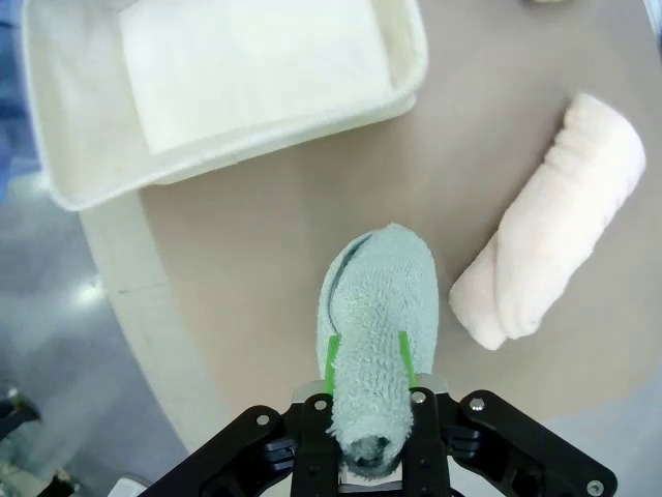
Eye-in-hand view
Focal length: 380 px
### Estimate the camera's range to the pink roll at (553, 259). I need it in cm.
~25.5 cm

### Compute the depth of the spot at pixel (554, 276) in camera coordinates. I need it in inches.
~10.2 in

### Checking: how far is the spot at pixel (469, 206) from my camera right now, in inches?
~13.1 in

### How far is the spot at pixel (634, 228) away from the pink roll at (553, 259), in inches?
~6.6 in

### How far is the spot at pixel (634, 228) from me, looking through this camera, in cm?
~30.8 cm

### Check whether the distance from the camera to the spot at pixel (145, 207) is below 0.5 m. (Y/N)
Y

